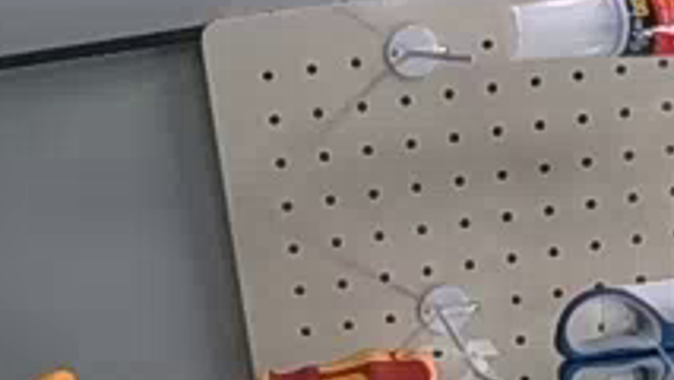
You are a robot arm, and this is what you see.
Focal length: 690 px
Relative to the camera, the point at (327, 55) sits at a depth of 44.2 centimeters.
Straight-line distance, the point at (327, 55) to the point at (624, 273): 25.2 centimeters.
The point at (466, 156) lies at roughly 46.1 centimeters from the camera.
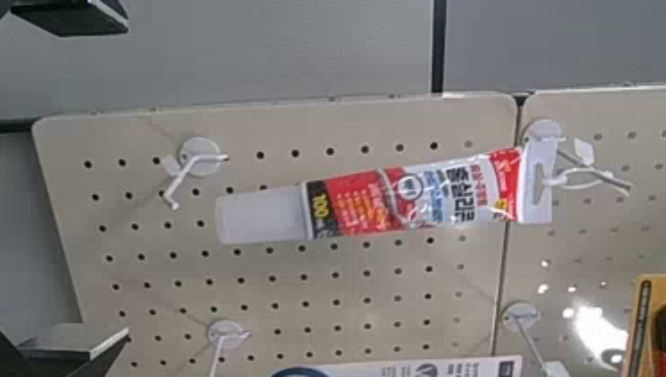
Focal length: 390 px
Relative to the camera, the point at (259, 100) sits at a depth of 33.1 centimeters.
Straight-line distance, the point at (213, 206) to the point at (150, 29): 15.5 centimeters.
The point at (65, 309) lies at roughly 38.2 centimeters from the camera.
